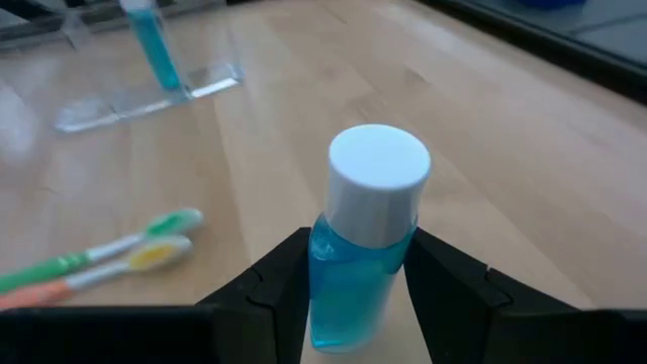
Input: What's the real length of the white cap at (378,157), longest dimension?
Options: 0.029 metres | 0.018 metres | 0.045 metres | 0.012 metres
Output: 0.029 metres
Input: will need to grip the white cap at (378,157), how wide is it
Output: 0.020 metres
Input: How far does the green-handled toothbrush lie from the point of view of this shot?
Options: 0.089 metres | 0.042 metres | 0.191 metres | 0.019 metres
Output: 0.191 metres
